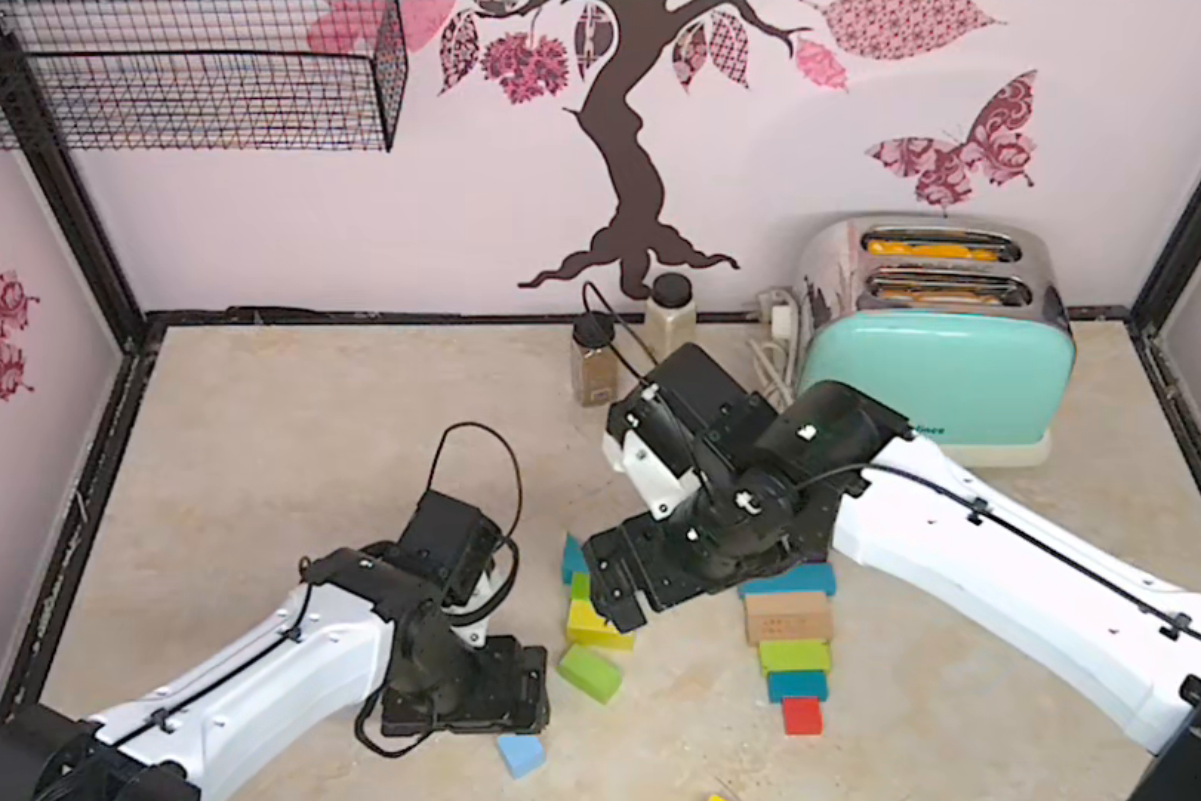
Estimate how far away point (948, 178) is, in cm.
115.1
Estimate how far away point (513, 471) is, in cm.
82.0
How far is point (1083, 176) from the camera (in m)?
1.149
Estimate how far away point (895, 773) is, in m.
0.904
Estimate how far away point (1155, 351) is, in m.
1.272
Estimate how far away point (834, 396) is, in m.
0.584
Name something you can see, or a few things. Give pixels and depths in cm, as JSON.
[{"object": "plain wood rectangle block", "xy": [763, 610], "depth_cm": 99.0}, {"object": "printed wood rectangle block", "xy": [763, 624], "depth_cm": 97.8}]
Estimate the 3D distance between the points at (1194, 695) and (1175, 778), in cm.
3.8
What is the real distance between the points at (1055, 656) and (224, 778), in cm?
39.6
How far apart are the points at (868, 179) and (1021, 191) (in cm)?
16.8
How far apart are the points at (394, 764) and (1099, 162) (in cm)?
93.1
